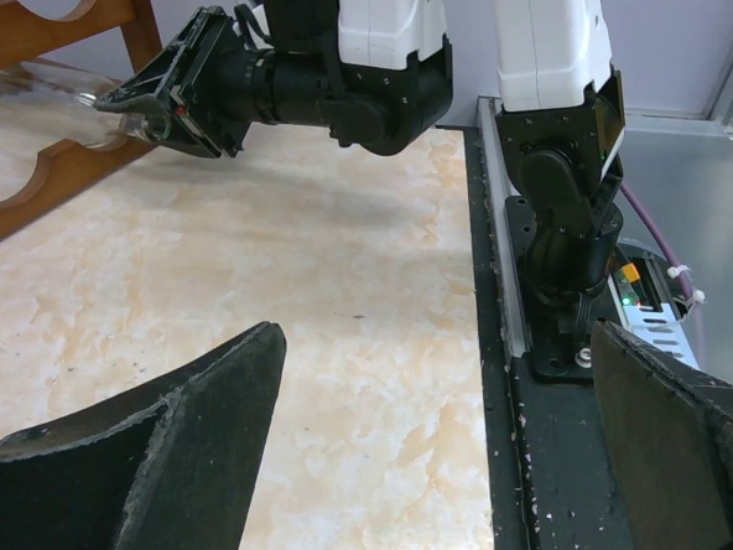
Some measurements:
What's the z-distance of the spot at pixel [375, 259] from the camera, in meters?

0.431 meters

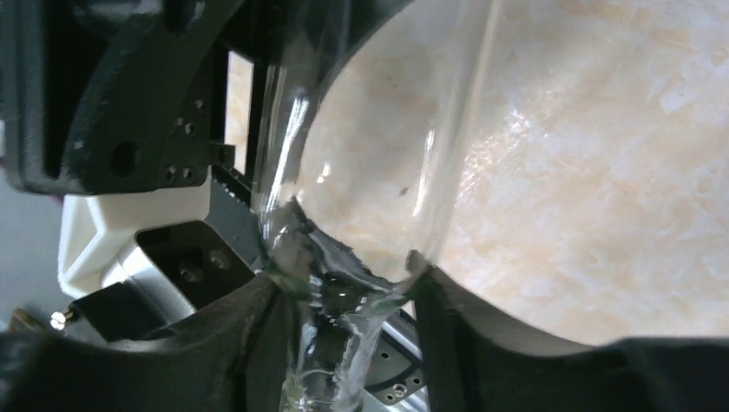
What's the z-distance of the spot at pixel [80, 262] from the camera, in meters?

0.114 meters

